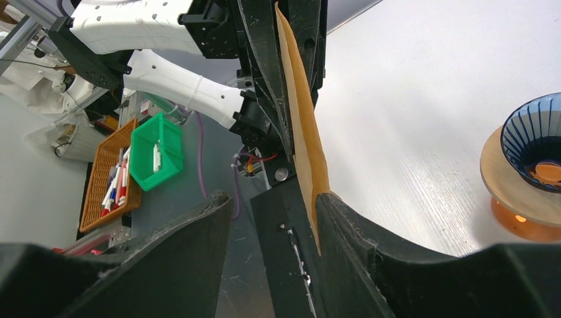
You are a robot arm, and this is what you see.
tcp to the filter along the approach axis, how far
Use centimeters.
11.3 cm
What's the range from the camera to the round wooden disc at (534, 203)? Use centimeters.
26.8 cm
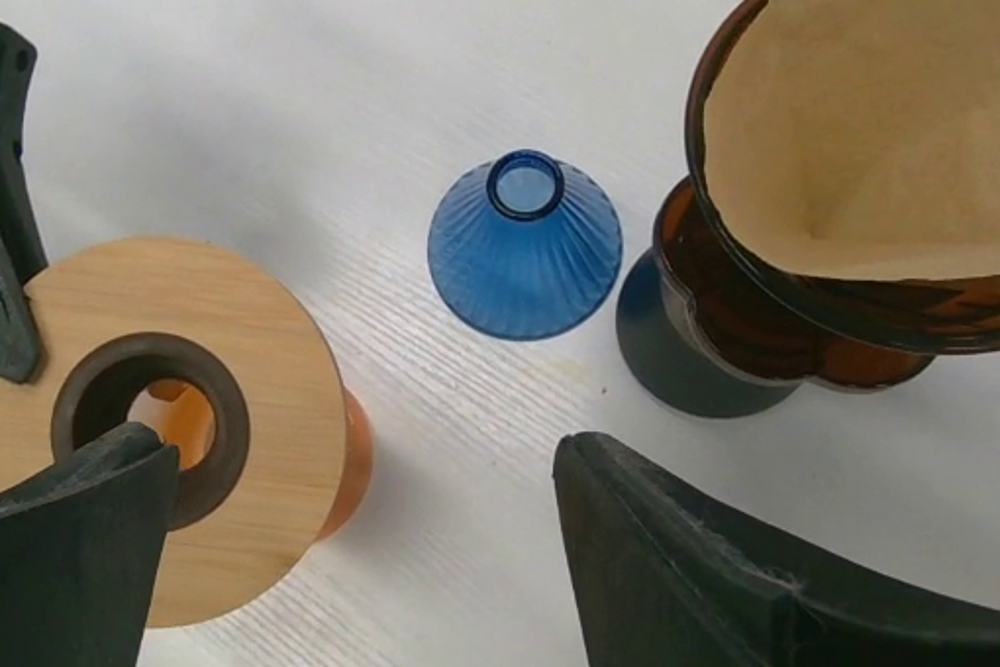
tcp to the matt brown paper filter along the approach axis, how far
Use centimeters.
10.5 cm
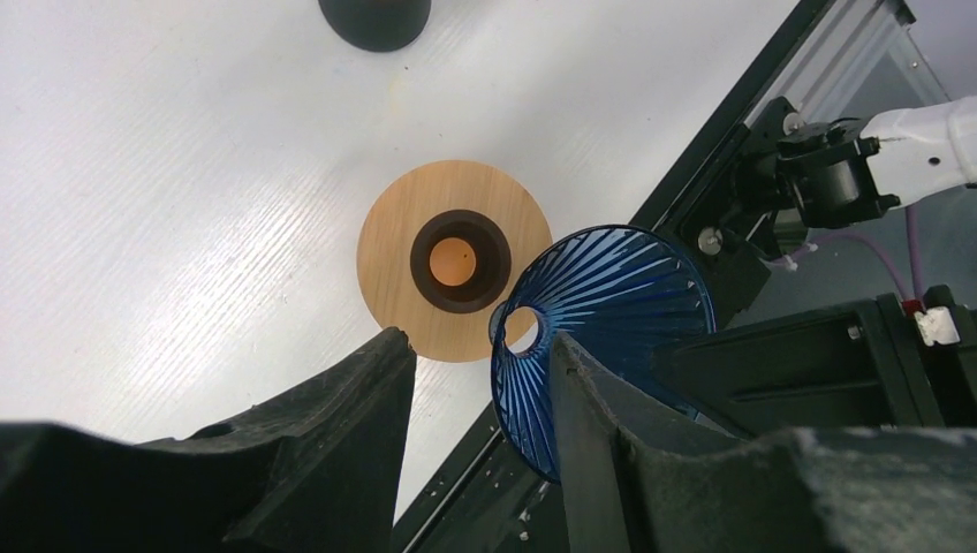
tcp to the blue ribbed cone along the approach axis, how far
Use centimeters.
4.4 cm
